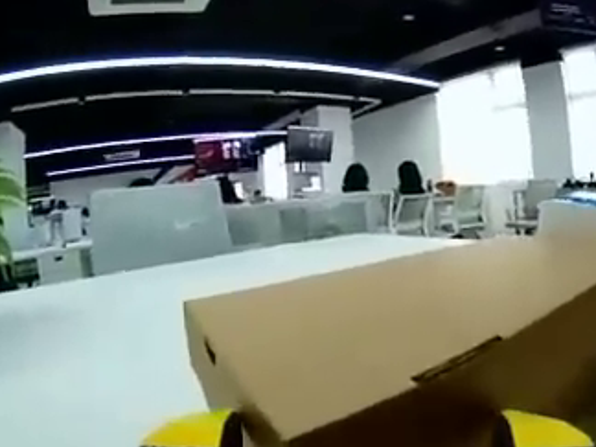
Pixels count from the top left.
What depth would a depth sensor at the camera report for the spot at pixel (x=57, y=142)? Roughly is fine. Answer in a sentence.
The depth is 5.4 m.

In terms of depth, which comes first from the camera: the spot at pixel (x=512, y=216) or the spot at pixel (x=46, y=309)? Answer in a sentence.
That would be the spot at pixel (x=46, y=309).

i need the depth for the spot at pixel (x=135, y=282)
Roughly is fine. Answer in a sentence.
I'd estimate 0.9 m.

